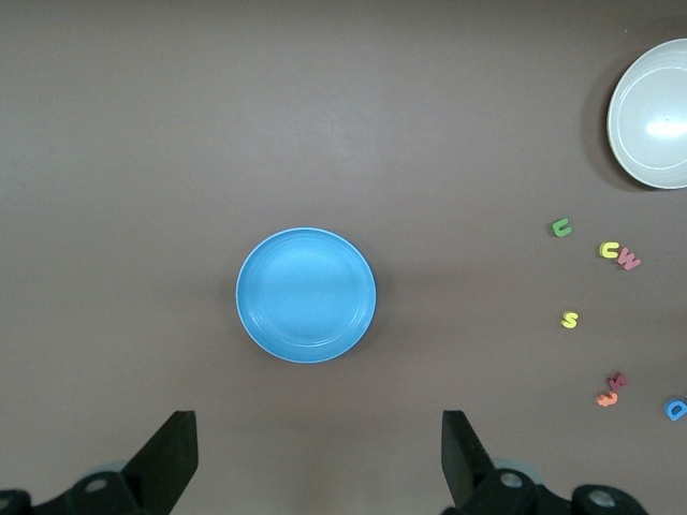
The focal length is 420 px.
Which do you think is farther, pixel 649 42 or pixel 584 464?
pixel 584 464

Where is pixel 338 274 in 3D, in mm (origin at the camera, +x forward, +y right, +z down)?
(604, -12, 17)

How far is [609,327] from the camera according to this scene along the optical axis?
0.638m

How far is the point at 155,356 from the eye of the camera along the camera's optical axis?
0.625 metres

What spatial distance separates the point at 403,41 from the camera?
55.8cm

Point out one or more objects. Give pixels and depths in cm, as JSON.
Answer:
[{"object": "blue plate", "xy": [306, 295], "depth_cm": 60.9}]

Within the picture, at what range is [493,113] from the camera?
0.578 meters

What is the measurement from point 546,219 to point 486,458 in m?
0.564

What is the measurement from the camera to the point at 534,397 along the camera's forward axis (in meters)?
0.654

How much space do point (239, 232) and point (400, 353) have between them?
0.985ft

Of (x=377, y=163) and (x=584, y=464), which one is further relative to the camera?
(x=584, y=464)

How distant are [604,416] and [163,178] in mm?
770

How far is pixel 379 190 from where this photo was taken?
1.941 feet

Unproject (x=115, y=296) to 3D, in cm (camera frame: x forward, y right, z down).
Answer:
(60.6, -34.0, 5.1)

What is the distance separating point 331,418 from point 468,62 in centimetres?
55.9

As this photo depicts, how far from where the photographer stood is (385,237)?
0.604 m

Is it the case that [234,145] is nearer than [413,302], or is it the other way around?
[234,145]

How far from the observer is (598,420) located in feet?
2.180
